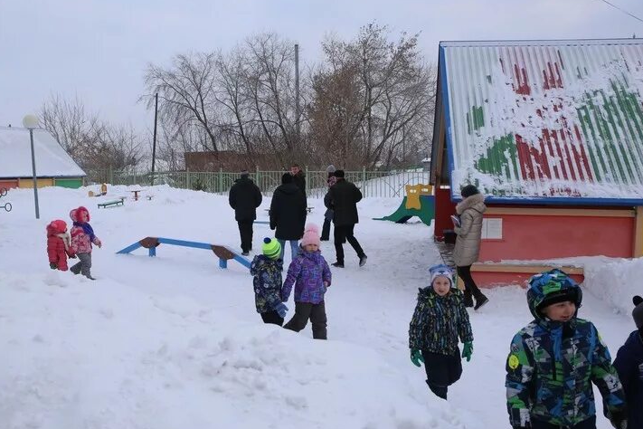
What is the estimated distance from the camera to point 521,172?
27.1 feet

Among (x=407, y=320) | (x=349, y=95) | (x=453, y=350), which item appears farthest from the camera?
(x=349, y=95)

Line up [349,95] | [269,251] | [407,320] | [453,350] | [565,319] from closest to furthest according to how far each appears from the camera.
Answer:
[565,319]
[453,350]
[269,251]
[407,320]
[349,95]

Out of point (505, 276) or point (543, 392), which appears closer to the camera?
point (543, 392)

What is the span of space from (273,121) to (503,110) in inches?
1107

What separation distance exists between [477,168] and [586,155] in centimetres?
164

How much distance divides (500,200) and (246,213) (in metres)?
4.85

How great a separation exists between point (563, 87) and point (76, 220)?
7959 millimetres

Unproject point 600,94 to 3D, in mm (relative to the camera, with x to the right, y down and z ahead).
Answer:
(4509, -1935, 9176)

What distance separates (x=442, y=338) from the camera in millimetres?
4434

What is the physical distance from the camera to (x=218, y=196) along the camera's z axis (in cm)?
2240

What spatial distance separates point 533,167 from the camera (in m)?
8.27

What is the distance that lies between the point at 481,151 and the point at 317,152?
977 inches

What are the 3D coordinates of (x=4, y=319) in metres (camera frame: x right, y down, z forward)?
(-2.27, 0.76, 3.98)

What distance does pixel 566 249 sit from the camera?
322 inches

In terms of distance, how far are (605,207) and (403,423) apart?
5960 millimetres

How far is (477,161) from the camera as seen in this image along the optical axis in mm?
8406

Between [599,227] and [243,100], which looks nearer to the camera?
[599,227]

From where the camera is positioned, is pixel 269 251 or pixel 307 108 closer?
pixel 269 251

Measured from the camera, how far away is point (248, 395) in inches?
135

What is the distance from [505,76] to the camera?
9702 mm

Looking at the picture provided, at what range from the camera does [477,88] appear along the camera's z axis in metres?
9.50

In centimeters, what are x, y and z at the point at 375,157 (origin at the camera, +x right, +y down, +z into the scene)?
(327, -342, 3406)
